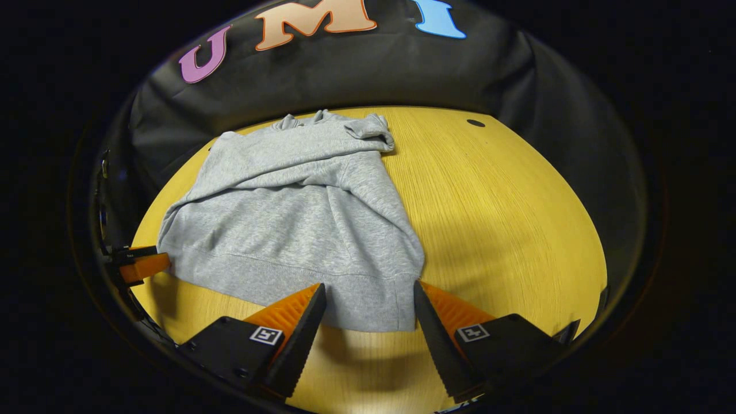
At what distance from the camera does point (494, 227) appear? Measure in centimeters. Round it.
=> 17 centimeters.
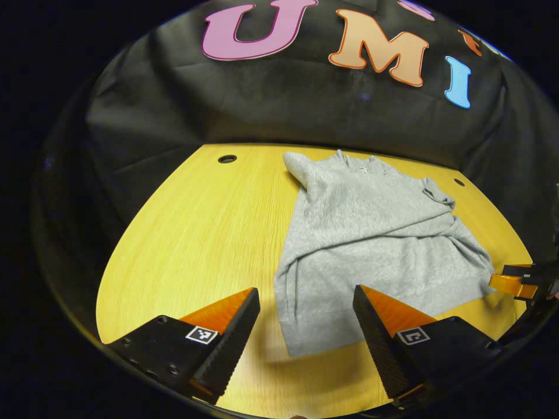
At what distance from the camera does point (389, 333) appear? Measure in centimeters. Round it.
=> 6 centimeters.
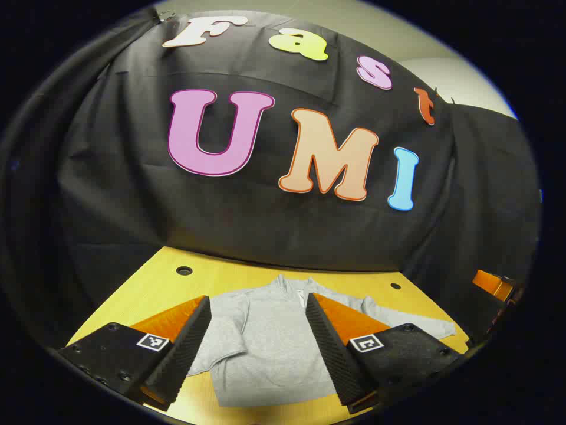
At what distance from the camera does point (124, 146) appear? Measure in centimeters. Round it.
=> 42 centimeters.
